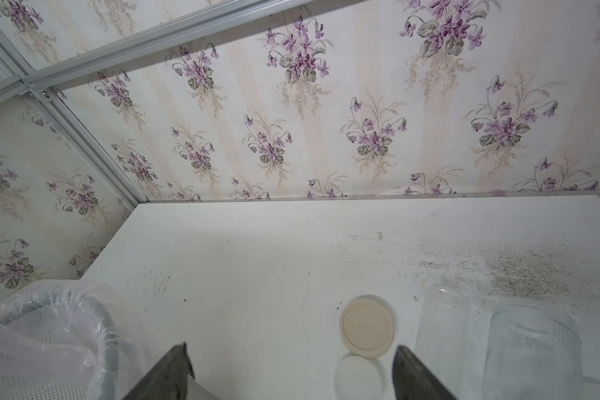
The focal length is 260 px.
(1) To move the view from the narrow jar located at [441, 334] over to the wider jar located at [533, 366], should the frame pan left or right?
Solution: Right
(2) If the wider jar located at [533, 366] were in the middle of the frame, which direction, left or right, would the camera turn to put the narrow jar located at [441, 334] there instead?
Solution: Left
